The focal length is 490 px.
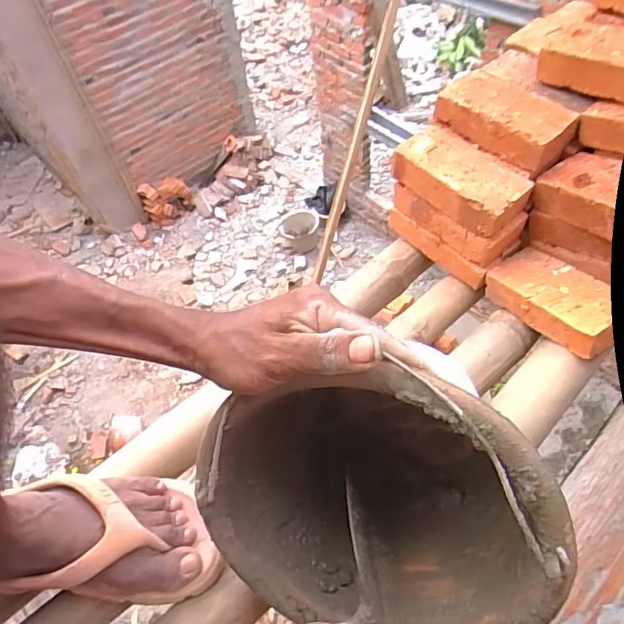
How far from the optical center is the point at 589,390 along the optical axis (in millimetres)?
2557

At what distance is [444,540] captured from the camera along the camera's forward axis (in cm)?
41.7

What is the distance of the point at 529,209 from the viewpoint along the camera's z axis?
0.62m

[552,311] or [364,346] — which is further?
[552,311]

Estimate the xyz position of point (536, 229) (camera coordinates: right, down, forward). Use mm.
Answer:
(288, -107, 628)

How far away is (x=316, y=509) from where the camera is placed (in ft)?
1.45

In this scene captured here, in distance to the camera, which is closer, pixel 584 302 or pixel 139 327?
pixel 139 327

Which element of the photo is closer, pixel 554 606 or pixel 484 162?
pixel 554 606

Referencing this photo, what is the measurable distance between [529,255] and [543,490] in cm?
41.6

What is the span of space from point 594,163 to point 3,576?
2.424 feet

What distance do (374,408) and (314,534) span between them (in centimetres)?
13.1

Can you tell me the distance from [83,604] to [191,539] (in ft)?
0.36

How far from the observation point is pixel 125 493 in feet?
1.54

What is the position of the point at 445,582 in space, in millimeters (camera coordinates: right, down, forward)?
(108, 217, 393)

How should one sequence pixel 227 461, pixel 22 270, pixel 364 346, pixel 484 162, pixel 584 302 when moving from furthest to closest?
pixel 484 162
pixel 584 302
pixel 227 461
pixel 22 270
pixel 364 346

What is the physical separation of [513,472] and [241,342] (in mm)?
177

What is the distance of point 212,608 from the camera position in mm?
434

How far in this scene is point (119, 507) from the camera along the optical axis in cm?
44.1

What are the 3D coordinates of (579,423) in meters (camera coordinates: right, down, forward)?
(1.362, 0.567, 2.490)

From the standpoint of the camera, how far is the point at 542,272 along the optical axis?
1.968 feet

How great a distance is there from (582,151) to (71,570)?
0.72 metres

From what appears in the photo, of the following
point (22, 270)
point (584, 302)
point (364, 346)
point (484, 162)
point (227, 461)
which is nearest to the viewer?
point (364, 346)

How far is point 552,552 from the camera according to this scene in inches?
11.59
